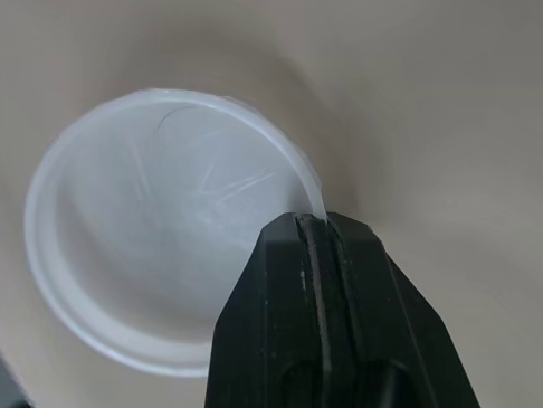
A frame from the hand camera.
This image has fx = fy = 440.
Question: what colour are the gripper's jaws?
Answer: black

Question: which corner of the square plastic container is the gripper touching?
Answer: the container is round, not square, so it has no corners, and the gripper is at its rim on the right.

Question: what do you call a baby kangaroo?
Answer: a joey

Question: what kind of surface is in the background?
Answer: it's a plain, smooth beige surface.

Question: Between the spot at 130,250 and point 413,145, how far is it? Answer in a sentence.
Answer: I get 7.2 cm.

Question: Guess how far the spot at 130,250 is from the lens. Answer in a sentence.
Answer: It's roughly 11.1 cm from the lens.

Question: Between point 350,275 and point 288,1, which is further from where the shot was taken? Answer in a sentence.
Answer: Point 288,1 is the farther one.

